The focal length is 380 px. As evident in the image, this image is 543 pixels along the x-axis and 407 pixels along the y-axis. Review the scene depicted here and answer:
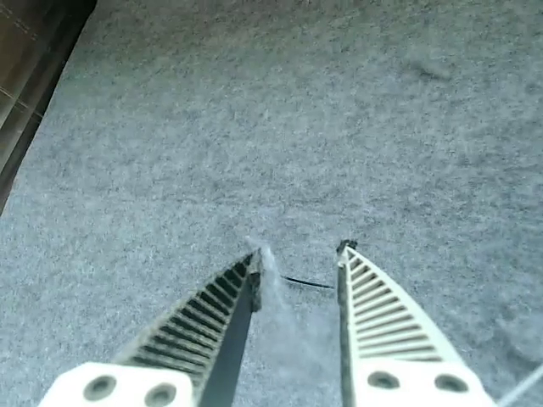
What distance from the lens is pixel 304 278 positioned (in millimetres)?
262

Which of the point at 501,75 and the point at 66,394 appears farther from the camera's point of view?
the point at 501,75

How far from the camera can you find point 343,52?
12.57 inches

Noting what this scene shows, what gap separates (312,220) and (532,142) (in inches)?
5.74

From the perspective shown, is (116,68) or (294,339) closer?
(294,339)

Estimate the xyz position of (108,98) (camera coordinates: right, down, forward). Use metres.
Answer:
(-0.179, -0.115, 0.421)

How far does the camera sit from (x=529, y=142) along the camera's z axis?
237 mm

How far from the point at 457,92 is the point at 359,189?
0.095m

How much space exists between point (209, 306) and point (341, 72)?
258mm

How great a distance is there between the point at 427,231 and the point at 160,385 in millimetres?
206

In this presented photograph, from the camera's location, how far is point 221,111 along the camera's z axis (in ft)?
1.147

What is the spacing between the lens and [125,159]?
375 mm

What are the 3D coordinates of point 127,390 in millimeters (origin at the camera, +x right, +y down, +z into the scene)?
(-27, 35, 73)

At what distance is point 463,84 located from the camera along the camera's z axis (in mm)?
268

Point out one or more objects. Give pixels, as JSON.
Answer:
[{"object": "cable tie", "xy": [305, 282]}]

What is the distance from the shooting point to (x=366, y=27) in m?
0.320

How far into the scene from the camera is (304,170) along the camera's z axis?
29.3 centimetres

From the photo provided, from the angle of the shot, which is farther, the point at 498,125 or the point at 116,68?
the point at 116,68
